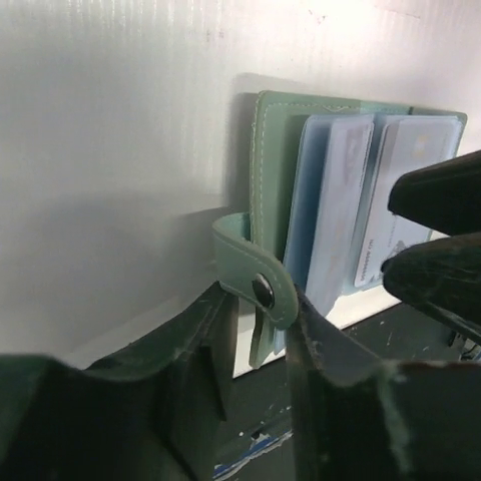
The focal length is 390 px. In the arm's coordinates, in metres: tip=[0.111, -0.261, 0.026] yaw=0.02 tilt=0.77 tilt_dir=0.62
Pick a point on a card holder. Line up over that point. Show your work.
Card holder: pixel (257, 271)
Going straight down, the gripper lands at: (232, 266)
Gap right in the image ≈ -0.016 m (as if seen from straight overhead; perspective puts the point's pixel right of the landing spot)
Gap up in the image ≈ 0.023 m
Image right, in the arm's axes = (cos(yaw), sin(yaw)) = (cos(0.02), sin(0.02)) = (1.000, 0.020)
Image up, in the arm's axes = (-sin(yaw), cos(yaw)) = (-0.020, 1.000)
Move = gap right * image right + gap up * image up = -0.016 * (1.000, 0.020) + 0.023 * (-0.020, 1.000) = (-0.016, 0.023) m
Goal = tip + move = (0.111, -0.261) + (-0.016, 0.023) = (0.095, -0.238) m
Distance to move = sqrt((-0.016)^2 + 0.023^2) = 0.028 m
Lined up before the move (within 0.02 m)? 0.028 >= 0.02, so no
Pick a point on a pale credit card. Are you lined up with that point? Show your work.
Pale credit card: pixel (417, 142)
Going straight down, the gripper lands at: (232, 266)
Gap right in the image ≈ 0.103 m
Gap up in the image ≈ 0.038 m
Image right, in the arm's axes = (cos(yaw), sin(yaw)) = (cos(0.02), sin(0.02)) = (1.000, 0.020)
Image up, in the arm's axes = (-sin(yaw), cos(yaw)) = (-0.020, 1.000)
Move = gap right * image right + gap up * image up = 0.103 * (1.000, 0.020) + 0.038 * (-0.020, 1.000) = (0.102, 0.040) m
Goal = tip + move = (0.111, -0.261) + (0.102, 0.040) = (0.213, -0.221) m
Distance to move = sqrt(0.102^2 + 0.040^2) = 0.110 m
Lined up (within 0.02 m)? 0.110 >= 0.02, so no
